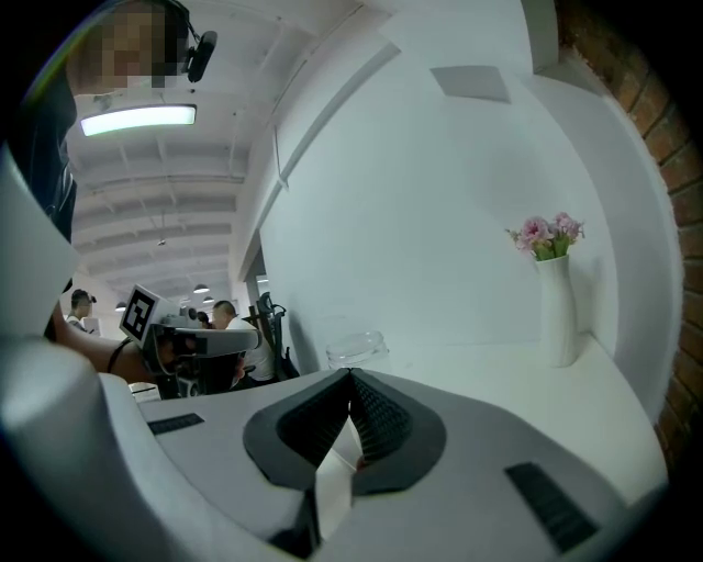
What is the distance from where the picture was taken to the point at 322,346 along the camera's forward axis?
118.7cm

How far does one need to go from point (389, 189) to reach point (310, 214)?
2.032 ft

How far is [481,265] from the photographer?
42.3cm

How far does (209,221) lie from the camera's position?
3.25 meters

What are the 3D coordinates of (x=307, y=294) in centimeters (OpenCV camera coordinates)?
(-34.6, 10.2, 123.3)

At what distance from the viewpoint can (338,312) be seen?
0.96 metres

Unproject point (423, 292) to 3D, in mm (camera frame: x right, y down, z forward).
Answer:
(258, 41, 576)

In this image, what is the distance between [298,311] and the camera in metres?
1.41

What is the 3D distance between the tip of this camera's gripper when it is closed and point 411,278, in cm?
55.1

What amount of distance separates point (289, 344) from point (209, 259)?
16.413 ft

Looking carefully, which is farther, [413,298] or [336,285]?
[336,285]

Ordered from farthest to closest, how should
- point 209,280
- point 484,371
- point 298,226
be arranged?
point 209,280 > point 298,226 > point 484,371

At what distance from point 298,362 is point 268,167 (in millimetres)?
2112

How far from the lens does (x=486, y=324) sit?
42.7cm

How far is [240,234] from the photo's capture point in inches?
111.96

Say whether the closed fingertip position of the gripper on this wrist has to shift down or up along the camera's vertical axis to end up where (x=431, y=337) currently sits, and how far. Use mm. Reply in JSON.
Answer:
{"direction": "down", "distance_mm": 157}

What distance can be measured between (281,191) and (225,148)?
66.75 inches

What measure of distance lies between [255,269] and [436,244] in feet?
14.08

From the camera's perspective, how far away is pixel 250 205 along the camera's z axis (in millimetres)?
2047

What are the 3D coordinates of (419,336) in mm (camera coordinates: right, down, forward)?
(261, 216, 609)

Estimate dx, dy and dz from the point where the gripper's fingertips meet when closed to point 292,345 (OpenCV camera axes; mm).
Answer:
(-648, 648, 1591)

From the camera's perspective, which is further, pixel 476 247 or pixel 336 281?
pixel 336 281

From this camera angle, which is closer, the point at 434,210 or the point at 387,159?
the point at 434,210

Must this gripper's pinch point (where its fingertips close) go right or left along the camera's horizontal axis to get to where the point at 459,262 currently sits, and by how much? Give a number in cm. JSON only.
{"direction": "right", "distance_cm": 34.6}

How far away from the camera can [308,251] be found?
1.13 metres

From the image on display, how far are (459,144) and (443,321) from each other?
0.60 metres

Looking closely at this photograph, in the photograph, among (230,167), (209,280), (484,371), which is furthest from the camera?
(209,280)
